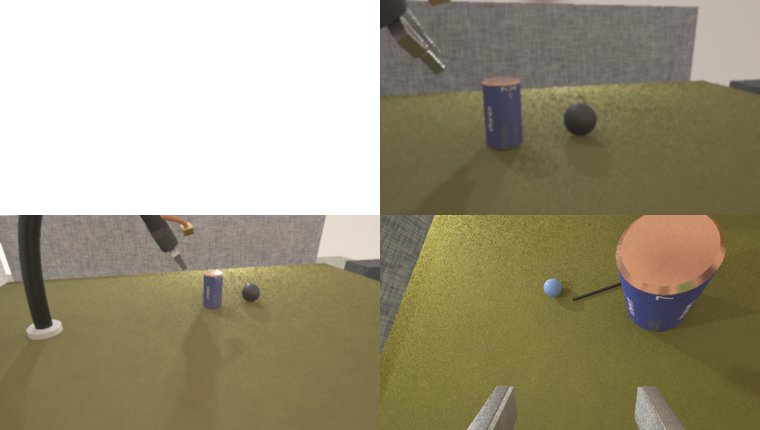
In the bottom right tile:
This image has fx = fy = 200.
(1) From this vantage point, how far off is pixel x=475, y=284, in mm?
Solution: 354
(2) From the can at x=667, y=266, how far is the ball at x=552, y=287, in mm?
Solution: 167
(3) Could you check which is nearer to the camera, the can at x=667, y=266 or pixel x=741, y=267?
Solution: can at x=667, y=266
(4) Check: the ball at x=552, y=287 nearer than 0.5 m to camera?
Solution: yes
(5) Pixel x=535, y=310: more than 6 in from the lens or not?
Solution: yes
